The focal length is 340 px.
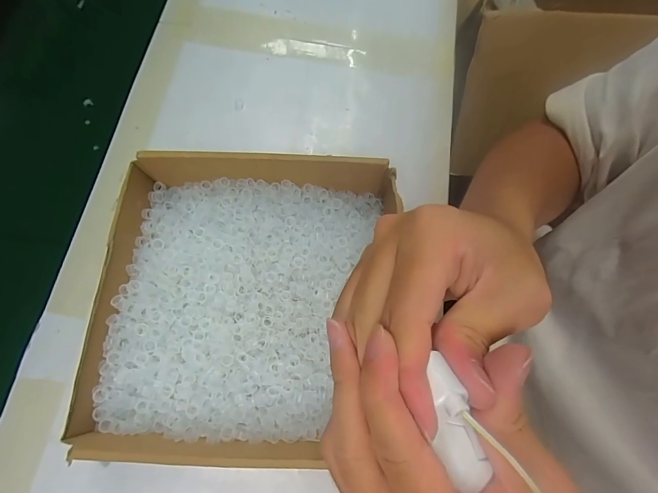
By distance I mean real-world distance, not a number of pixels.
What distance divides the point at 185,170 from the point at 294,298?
13.5 cm

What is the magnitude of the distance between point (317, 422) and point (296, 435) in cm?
1.6

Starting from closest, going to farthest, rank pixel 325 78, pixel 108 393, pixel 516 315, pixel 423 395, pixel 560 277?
pixel 423 395 < pixel 516 315 < pixel 108 393 < pixel 560 277 < pixel 325 78

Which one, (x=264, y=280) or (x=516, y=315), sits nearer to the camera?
(x=516, y=315)

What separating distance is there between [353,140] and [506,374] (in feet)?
0.912

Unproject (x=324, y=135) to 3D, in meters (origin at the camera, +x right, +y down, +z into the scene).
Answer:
(-0.004, -0.113, 0.351)

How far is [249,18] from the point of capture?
1.248 ft

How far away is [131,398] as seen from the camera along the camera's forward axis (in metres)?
0.233

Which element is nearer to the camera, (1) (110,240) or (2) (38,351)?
(1) (110,240)

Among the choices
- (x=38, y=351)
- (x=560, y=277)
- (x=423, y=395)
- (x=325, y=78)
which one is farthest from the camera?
(x=325, y=78)

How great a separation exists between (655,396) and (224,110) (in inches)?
16.50

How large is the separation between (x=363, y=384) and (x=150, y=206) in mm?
243

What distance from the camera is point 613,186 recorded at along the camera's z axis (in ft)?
0.872

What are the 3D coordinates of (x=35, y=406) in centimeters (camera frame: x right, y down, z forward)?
(-23.3, 12.7, 27.2)

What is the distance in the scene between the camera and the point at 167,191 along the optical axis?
295 mm

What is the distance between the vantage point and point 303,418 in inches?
9.27

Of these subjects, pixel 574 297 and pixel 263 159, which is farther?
pixel 574 297

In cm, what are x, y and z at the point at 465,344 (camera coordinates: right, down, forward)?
(5.4, 3.9, 13.6)

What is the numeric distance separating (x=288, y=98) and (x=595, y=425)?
0.388m

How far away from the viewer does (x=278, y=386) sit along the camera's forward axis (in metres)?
0.246

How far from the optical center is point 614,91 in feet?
0.849

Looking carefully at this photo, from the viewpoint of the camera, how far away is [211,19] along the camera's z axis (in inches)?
14.90

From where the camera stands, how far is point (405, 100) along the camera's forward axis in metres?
0.363
